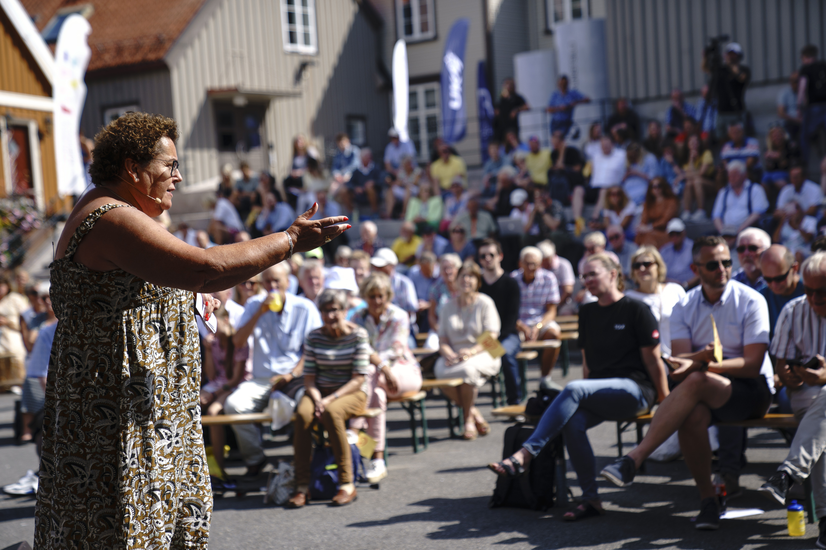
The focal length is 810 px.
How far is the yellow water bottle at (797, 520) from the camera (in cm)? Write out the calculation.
Edges: (795, 499), (796, 536)
Physical span ≈ 20.1 cm
Apparent span = √((796 - 795)² + (536 - 499)²) = 37 px
Depth = focal length × physical span / apparent span = 810 × 20.1 / 37 = 440.0 cm
